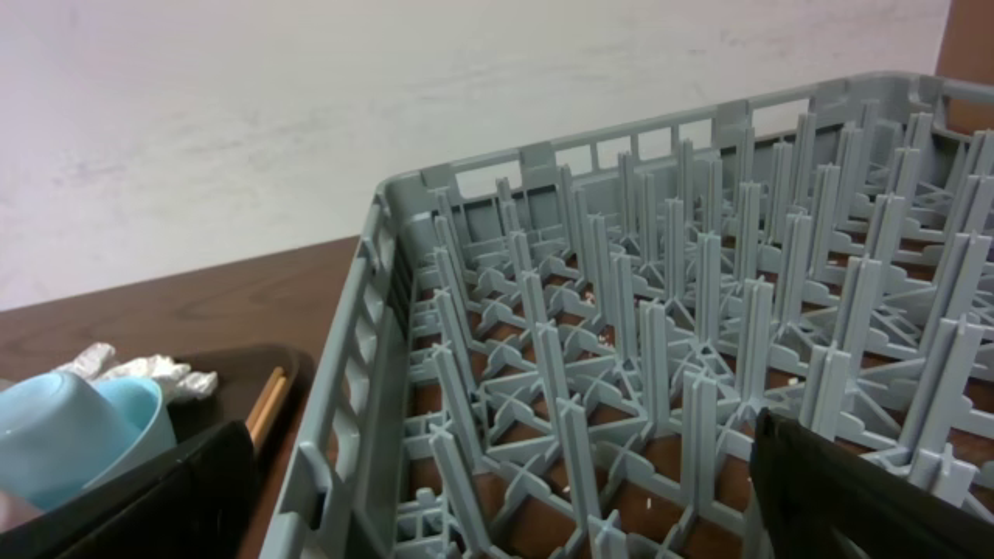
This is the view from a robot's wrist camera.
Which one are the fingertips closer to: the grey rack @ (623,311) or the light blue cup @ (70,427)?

the grey rack

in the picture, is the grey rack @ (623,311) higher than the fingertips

yes

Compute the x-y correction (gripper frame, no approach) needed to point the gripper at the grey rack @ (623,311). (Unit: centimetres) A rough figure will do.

right: 8cm, down: 7cm

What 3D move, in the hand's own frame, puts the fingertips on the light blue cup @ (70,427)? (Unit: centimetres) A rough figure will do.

left: 24cm, down: 12cm, forward: 14cm

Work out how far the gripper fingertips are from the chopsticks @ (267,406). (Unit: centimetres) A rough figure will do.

roughly 32cm

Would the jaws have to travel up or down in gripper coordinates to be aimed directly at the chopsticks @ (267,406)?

down

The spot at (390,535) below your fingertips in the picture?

yes

